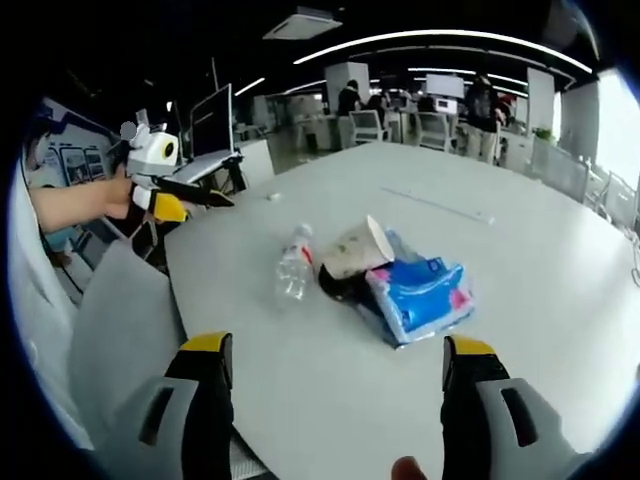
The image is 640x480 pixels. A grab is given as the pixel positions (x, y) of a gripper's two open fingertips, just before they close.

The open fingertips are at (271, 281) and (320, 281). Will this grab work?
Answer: Yes

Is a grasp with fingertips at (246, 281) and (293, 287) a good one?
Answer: No

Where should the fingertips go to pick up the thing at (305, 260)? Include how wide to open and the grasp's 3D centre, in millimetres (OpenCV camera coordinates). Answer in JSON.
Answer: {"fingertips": [[272, 273], [323, 277]], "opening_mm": 81, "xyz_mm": [-54, 46, 306]}

